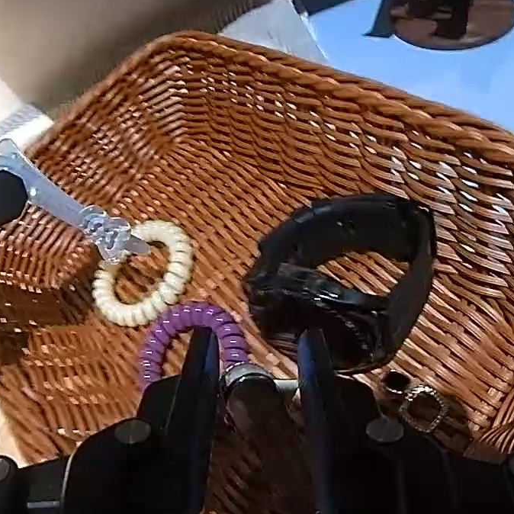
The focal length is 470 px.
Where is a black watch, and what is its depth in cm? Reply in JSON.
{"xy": [292, 299], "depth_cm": 13.9}
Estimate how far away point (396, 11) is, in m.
0.298
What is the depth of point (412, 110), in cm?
16.4
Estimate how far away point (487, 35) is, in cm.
25.4
